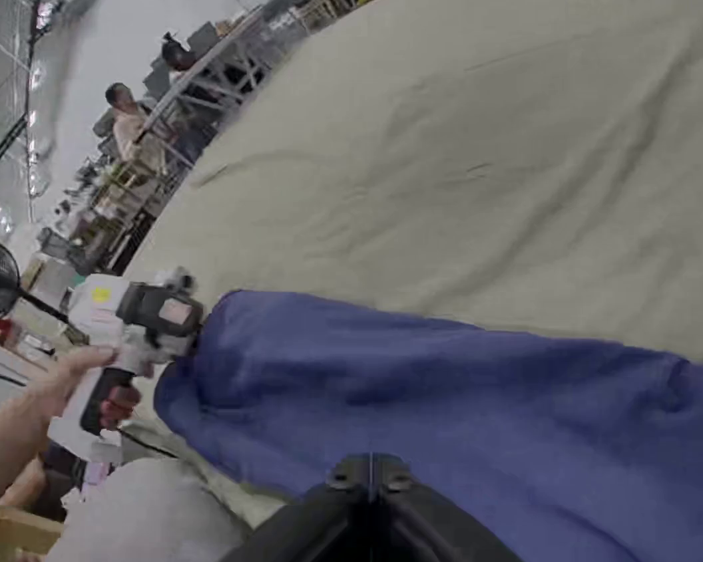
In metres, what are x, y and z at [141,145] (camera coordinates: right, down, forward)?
(-1.524, -0.982, 2.375)

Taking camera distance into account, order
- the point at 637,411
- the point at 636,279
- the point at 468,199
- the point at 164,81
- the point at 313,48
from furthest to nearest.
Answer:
the point at 164,81 > the point at 313,48 > the point at 468,199 > the point at 636,279 > the point at 637,411

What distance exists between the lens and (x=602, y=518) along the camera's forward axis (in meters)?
0.131

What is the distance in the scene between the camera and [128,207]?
5173 millimetres

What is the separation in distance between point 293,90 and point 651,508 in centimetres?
107.7

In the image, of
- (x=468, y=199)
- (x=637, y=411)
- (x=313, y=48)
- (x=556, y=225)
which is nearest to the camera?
(x=637, y=411)

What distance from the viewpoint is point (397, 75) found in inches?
22.01

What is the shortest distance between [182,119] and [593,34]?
279.8 cm

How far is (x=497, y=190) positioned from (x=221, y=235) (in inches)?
19.54

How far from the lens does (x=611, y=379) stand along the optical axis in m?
0.162

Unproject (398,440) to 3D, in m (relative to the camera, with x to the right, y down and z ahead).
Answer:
(0.029, 0.102, 0.225)

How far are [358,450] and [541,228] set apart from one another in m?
0.200

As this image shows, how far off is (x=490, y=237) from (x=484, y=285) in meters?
0.042

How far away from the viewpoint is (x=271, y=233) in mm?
511

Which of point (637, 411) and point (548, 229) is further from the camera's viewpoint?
point (548, 229)

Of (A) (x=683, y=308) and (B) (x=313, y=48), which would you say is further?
(B) (x=313, y=48)

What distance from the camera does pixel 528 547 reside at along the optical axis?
144mm

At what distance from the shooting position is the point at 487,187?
30.1 cm

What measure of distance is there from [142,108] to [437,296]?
303.6 centimetres

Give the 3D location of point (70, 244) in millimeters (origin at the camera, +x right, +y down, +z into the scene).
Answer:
(-3316, -452, 3671)

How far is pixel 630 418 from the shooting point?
5.81 inches

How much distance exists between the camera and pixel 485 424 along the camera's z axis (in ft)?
0.654

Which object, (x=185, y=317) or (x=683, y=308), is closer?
(x=683, y=308)
